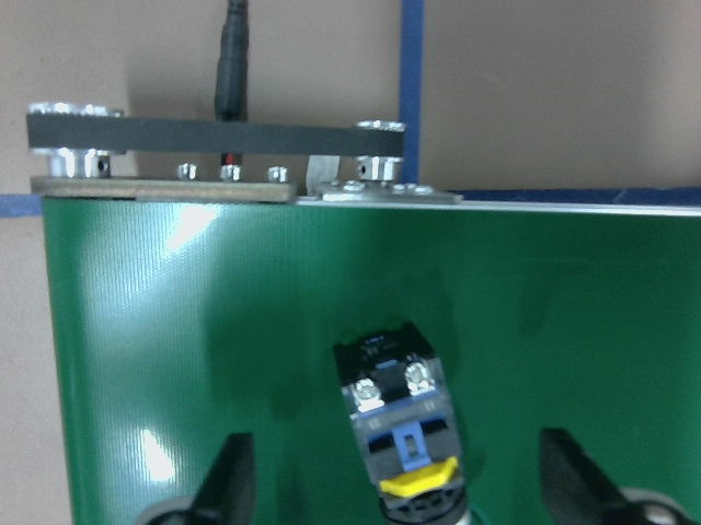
Prompt: how much do we translate the arm in the plane at right angles to the fingers to target the yellow-capped button
Response: right 1.2 cm, down 0.9 cm

Prompt: Find the depth of the yellow-capped button.
Response: 15.9 cm

